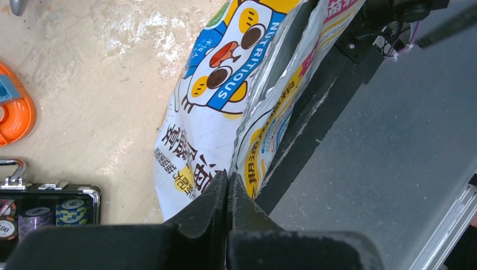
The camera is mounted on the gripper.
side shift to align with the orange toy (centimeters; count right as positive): -30.2
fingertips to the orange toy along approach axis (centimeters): 16.1
